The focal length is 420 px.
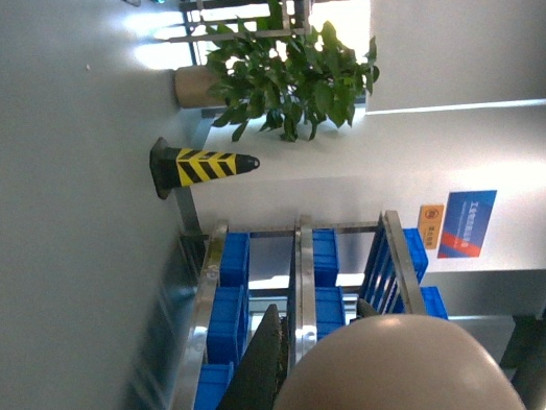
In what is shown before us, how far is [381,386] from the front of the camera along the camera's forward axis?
0.07m

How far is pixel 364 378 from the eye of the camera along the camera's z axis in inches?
2.94

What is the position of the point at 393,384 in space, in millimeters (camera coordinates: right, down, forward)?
(21, 32, 72)

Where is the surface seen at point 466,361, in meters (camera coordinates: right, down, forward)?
(0.036, 0.030, 0.077)

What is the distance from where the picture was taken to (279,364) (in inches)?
3.72

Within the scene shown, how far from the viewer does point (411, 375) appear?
0.07 m

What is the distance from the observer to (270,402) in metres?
0.08

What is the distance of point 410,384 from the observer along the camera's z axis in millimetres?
72

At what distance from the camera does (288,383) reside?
0.273 ft

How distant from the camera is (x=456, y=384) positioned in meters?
0.07

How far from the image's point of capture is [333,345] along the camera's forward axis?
84 millimetres
